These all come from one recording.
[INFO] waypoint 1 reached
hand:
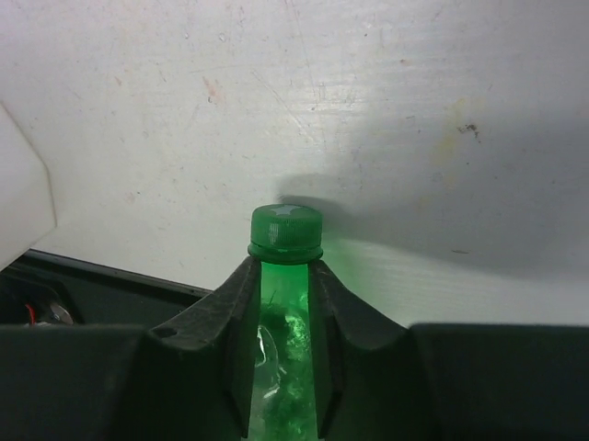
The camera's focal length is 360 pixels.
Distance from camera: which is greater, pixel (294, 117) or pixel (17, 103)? Pixel (17, 103).
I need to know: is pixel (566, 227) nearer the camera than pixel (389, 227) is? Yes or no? Yes.
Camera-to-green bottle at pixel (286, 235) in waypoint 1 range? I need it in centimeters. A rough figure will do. 14 cm.
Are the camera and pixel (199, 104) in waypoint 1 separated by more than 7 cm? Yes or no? Yes.
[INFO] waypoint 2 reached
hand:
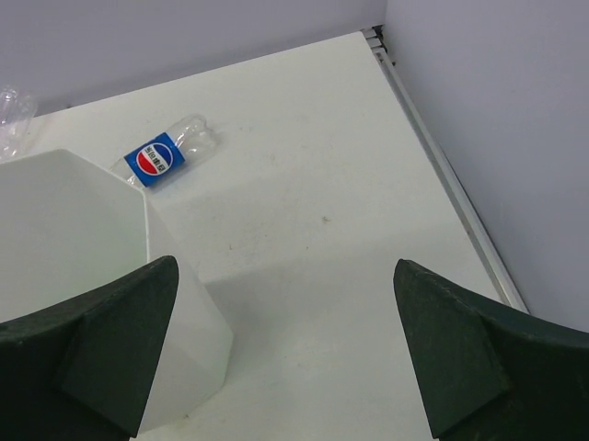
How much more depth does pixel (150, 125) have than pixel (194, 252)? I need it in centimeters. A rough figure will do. 12 cm.
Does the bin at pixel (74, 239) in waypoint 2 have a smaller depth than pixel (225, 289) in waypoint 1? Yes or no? No.
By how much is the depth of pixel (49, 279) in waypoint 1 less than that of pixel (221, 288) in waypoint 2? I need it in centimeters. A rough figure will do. 16 cm.
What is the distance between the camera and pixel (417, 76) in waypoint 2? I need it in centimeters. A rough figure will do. 63 cm.
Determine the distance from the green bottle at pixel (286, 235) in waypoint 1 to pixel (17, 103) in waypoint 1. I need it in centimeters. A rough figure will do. 20 cm.
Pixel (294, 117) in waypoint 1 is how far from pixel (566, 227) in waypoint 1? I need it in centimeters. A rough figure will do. 10 cm.
